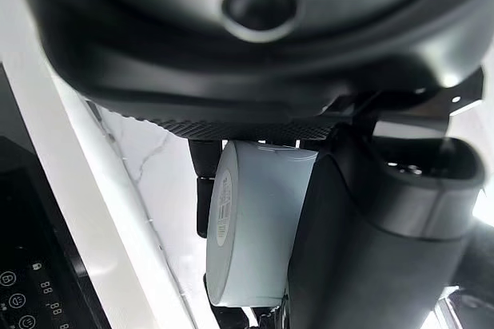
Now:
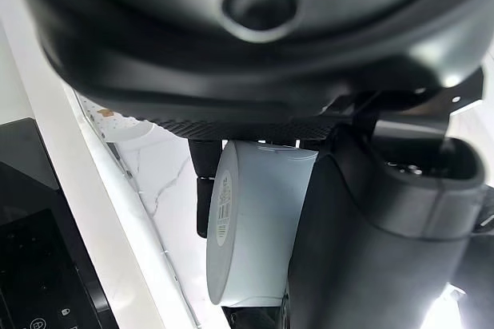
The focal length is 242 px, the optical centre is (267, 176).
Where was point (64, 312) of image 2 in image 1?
[35, 267]
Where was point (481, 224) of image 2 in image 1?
hidden
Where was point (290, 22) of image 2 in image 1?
on the gripper
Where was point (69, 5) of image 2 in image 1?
on the gripper
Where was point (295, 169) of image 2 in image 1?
moved
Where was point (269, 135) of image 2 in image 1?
on the gripper
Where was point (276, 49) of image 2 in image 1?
on the gripper
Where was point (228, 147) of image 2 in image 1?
on the gripper
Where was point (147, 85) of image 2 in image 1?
on the gripper
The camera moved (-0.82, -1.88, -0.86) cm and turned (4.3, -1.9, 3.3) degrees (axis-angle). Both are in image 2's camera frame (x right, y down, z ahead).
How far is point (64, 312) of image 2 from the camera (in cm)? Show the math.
Match in image 1: (35, 267)
Lens distortion: small
Without the rotation = (35, 267) rotated by (-4.3, 1.9, -3.3) degrees = (49, 298)
Shift in x = 49 − 64 = -15 px
Pixels from centre = 49 − 267 = -218 px
Depth = (focal length × move right − pixels from centre × move ahead) / shift = (242 × (-0.82) − (-218) × (-0.86)) / (-15) = (-198.44 − 187.48) / (-15) = -385.92 / (-15) = 25.7 cm
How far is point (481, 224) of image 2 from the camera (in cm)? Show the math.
Match in image 1: hidden, so can't triangulate
Depth ≈ 20.6 cm
